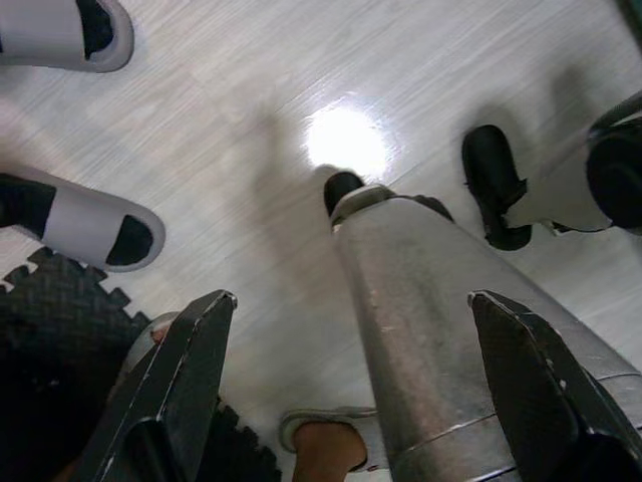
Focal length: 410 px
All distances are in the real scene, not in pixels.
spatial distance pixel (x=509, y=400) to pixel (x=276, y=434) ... 652 millimetres.
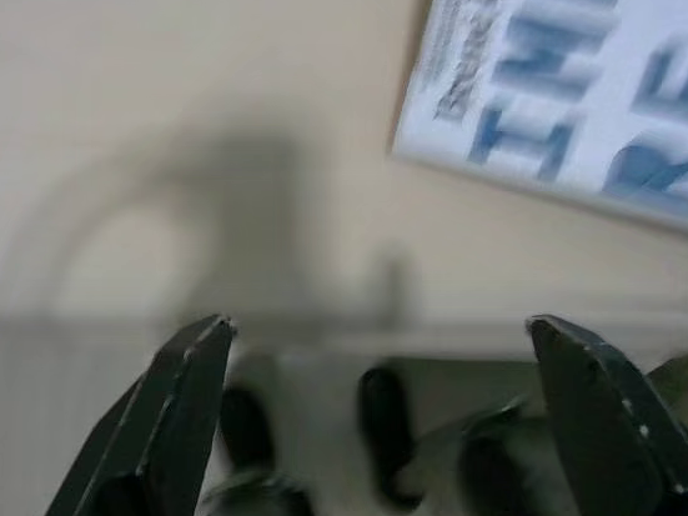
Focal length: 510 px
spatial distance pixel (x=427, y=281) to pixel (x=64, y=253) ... 154 millimetres.
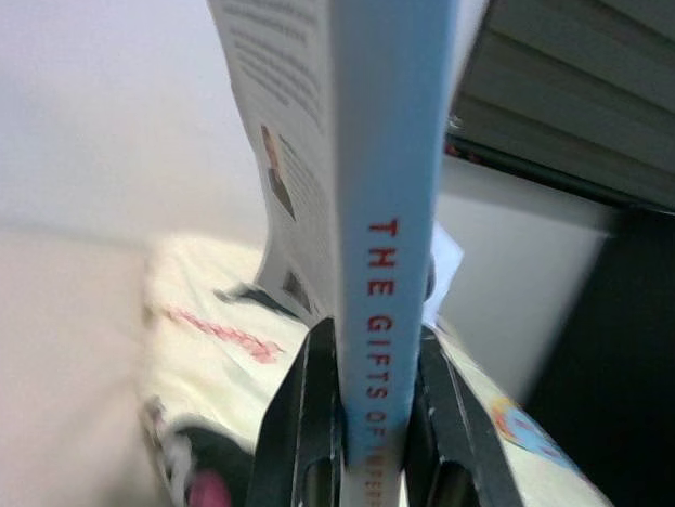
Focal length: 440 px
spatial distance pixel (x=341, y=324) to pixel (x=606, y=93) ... 1195 millimetres.
